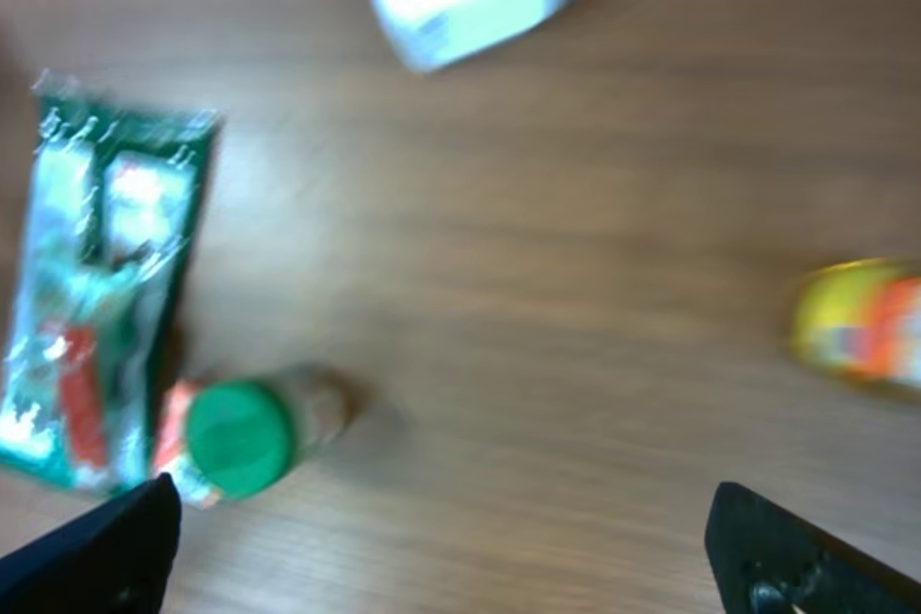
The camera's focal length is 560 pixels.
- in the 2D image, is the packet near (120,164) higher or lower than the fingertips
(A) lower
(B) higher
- (B) higher
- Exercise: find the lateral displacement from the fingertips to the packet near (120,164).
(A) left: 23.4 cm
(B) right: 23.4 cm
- (A) left: 23.4 cm
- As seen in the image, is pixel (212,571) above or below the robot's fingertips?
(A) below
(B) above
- (A) below
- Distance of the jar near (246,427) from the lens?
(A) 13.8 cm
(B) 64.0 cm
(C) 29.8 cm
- (C) 29.8 cm
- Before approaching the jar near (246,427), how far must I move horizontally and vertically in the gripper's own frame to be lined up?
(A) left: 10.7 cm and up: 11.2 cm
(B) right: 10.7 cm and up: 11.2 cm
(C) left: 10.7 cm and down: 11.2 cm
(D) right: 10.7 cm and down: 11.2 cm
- (C) left: 10.7 cm and down: 11.2 cm
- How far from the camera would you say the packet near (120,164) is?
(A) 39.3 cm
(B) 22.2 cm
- (A) 39.3 cm
